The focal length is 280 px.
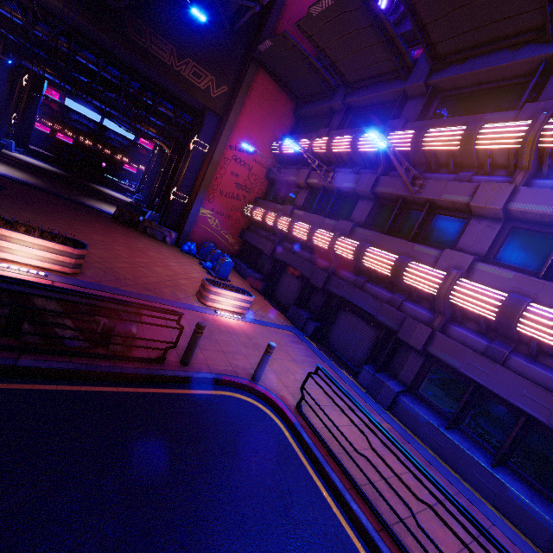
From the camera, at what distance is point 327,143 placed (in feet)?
46.9

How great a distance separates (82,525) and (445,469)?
7.93 metres

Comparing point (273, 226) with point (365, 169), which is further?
point (273, 226)

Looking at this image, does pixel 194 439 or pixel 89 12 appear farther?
pixel 89 12

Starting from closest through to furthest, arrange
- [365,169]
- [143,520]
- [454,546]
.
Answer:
1. [143,520]
2. [454,546]
3. [365,169]

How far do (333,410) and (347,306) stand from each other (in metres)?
5.17

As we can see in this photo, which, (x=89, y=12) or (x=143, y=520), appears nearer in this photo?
(x=143, y=520)

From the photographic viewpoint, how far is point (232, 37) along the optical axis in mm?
17906

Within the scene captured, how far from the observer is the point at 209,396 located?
6.06 meters

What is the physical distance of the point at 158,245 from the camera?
16.6 meters

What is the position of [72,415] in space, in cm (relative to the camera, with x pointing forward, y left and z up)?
(423, 313, -212)

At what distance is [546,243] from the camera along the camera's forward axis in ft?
24.9

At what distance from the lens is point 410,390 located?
357 inches

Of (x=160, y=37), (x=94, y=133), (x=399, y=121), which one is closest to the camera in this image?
(x=399, y=121)

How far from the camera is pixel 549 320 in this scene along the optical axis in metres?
6.20

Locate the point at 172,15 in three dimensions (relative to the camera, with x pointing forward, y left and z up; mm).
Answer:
(16000, 6025, 15075)

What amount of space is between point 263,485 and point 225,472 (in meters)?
0.67

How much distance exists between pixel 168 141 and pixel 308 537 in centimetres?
3373

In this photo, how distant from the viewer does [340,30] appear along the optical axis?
11953 millimetres

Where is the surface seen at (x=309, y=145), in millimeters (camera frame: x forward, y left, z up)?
(15656, -1884, 7412)

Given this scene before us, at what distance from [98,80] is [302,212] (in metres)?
17.0

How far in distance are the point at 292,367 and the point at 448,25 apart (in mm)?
12877

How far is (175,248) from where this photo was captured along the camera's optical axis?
59.4 feet
